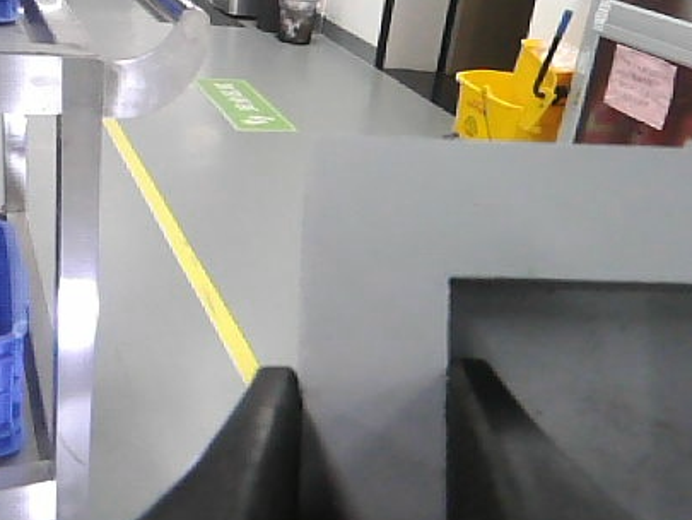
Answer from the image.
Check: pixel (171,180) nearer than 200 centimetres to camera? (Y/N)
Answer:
N
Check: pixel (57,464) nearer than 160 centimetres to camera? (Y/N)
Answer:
Y
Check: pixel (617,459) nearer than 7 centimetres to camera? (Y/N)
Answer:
N
